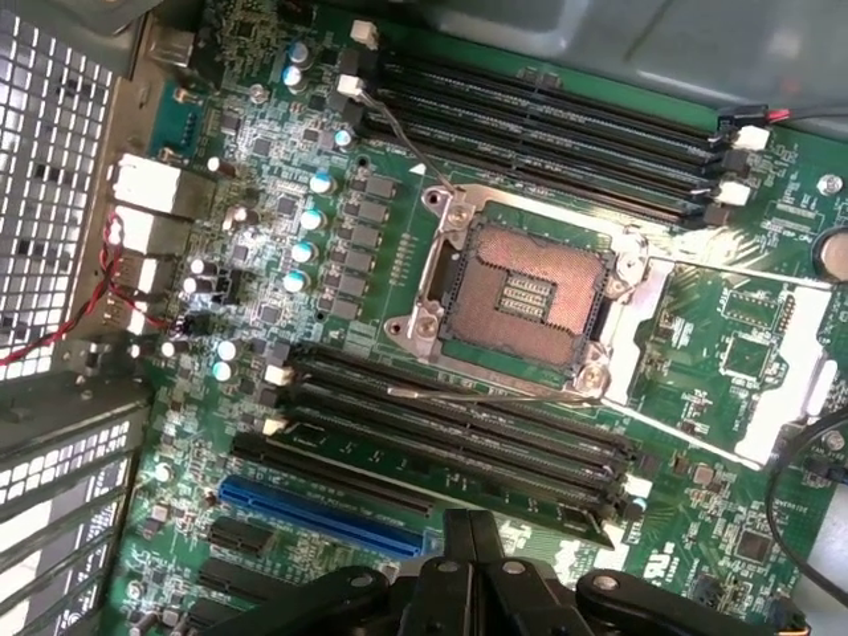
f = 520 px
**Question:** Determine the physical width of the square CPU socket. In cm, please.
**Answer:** Approximately 5.9 cm

